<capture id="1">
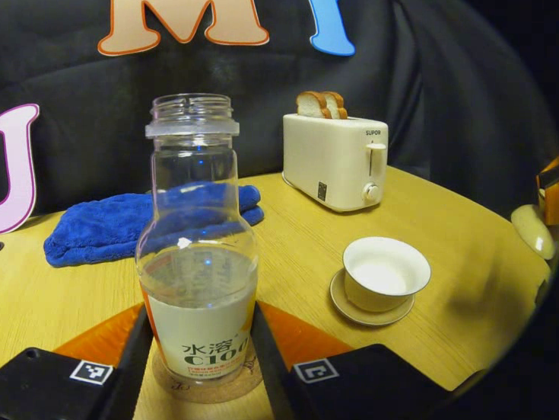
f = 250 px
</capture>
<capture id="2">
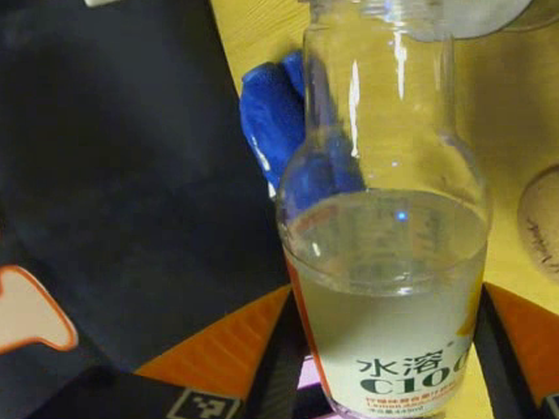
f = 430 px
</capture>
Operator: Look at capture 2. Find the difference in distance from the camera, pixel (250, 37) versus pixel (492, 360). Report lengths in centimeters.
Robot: 30.3
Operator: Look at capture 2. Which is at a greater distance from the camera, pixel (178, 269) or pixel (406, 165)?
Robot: pixel (178, 269)
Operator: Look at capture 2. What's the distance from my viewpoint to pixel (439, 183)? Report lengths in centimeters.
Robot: 8.8
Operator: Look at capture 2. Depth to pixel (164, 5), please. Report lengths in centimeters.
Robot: 44.8
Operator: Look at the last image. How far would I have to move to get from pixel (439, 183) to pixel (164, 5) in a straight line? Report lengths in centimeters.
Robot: 48.6
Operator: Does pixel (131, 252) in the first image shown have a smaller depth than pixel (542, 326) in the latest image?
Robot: no
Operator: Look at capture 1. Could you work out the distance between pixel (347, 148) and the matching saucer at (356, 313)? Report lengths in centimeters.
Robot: 25.5
